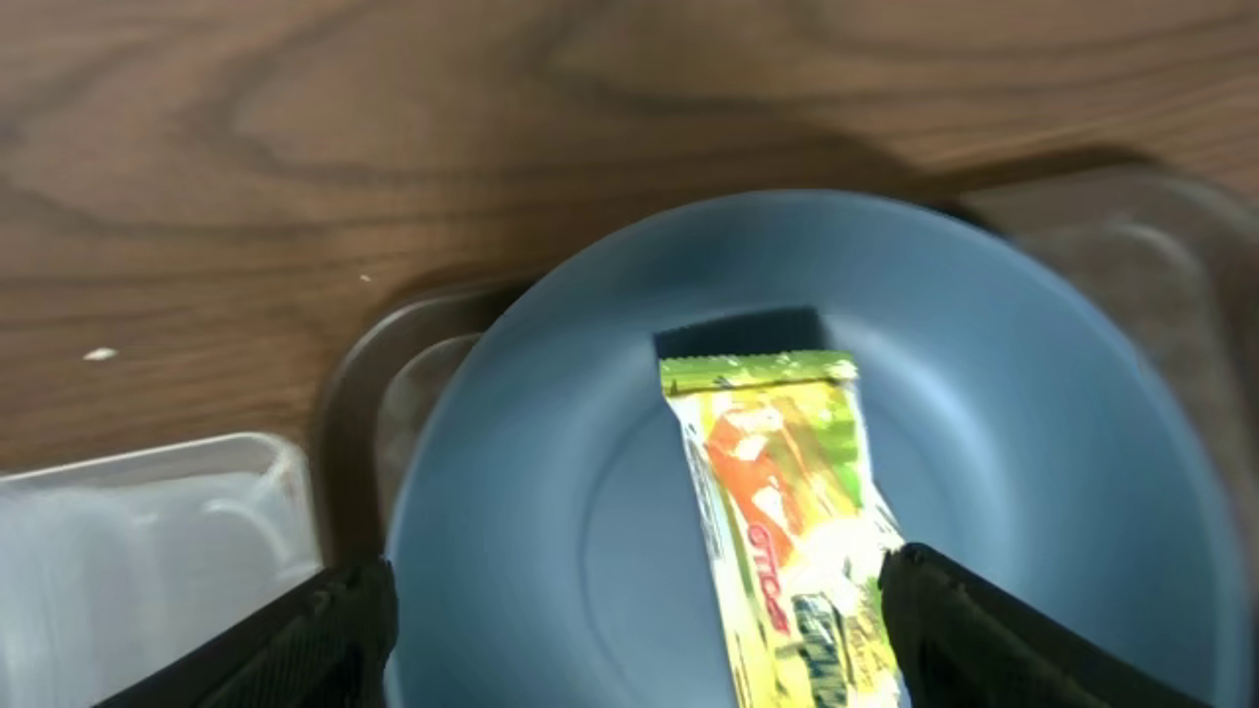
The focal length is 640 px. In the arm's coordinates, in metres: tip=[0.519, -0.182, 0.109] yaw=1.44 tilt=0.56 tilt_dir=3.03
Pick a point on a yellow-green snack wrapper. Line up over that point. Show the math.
Yellow-green snack wrapper: at (801, 533)
Going straight down, the gripper lands at: (632, 500)
Error right in the image: about 0.047 m
Error up in the image: about -0.006 m
Image right, in the arm's axes = (cos(yaw), sin(yaw)) = (cos(1.44), sin(1.44)) = (0.130, 0.991)
Image up, in the arm's axes = (-sin(yaw), cos(yaw)) = (-0.991, 0.130)
Move = error right * image right + error up * image up = 0.047 * (0.130, 0.991) + (-0.006) * (-0.991, 0.130) = (0.012, 0.046) m
Goal = tip + move = (0.519, -0.182) + (0.012, 0.046) = (0.531, -0.136) m
Length of the move = sqrt(0.012^2 + 0.046^2) = 0.048 m
Lined up before the move (within 0.02 m)? 0.048 >= 0.02, so no
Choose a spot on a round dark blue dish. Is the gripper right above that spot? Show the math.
Round dark blue dish: at (1047, 474)
Going straight down, the gripper lands at: (632, 500)
Error right in the image: about 0.118 m
Error up in the image: about 0.010 m
Image right, in the arm's axes = (cos(yaw), sin(yaw)) = (cos(1.44), sin(1.44)) = (0.130, 0.991)
Image up, in the arm's axes = (-sin(yaw), cos(yaw)) = (-0.991, 0.130)
Move = error right * image right + error up * image up = 0.118 * (0.130, 0.991) + 0.010 * (-0.991, 0.130) = (0.005, 0.118) m
Goal = tip + move = (0.519, -0.182) + (0.005, 0.118) = (0.524, -0.064) m
Length of the move = sqrt(0.005^2 + 0.118^2) = 0.118 m
Lined up (within 0.02 m)? 0.118 >= 0.02, so no
